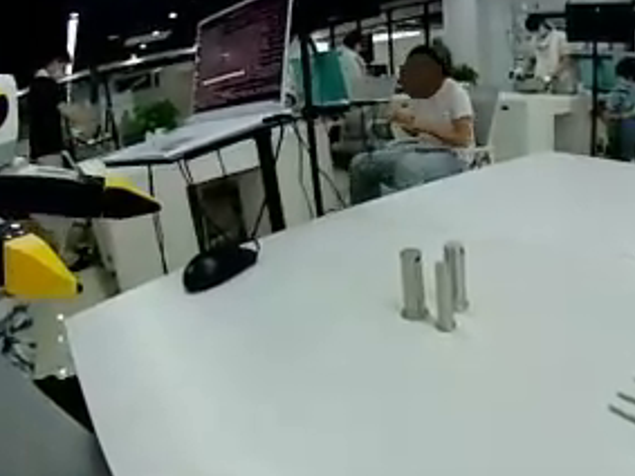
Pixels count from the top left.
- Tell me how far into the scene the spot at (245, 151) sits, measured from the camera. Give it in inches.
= 88.3
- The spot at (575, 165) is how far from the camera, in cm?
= 98.9
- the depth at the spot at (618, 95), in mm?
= 3414
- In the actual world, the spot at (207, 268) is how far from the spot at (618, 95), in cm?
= 413.0
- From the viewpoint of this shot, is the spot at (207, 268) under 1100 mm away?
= Yes.
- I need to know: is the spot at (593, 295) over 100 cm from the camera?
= No.
